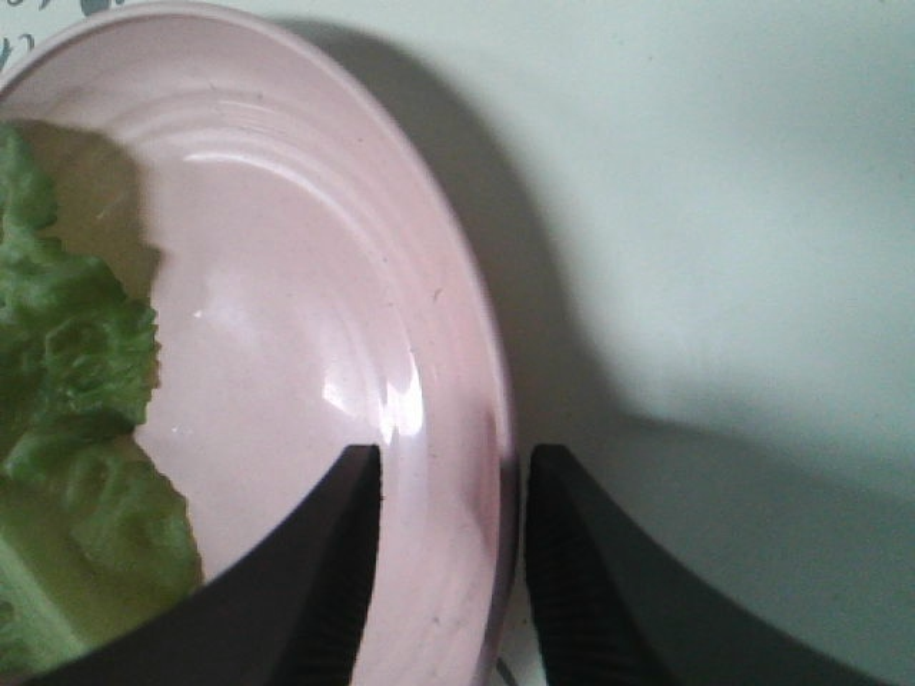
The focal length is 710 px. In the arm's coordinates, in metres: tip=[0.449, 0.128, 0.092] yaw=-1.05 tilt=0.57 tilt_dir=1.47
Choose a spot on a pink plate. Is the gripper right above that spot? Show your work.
Pink plate: at (249, 192)
Going straight down, the gripper lands at: (494, 476)
Gap right in the picture ≈ -0.081 m
Gap up in the picture ≈ 0.060 m
Picture right, in the arm's axes = (cos(yaw), sin(yaw)) = (cos(-1.05), sin(-1.05)) = (0.498, -0.867)
Picture up, in the arm's axes = (-sin(yaw), cos(yaw)) = (0.867, 0.498)
Move = gap right × picture right + gap up × picture up = -0.081 × (0.498, -0.867) + 0.060 × (0.867, 0.498) = (0.012, 0.100) m
New position = tip + move = (0.449, 0.128) + (0.012, 0.100) = (0.461, 0.228) m
Length of the move = √(0.012² + 0.100²) = 0.101 m
Lined up (within 0.02 m)? 0.101 ≥ 0.02, so no
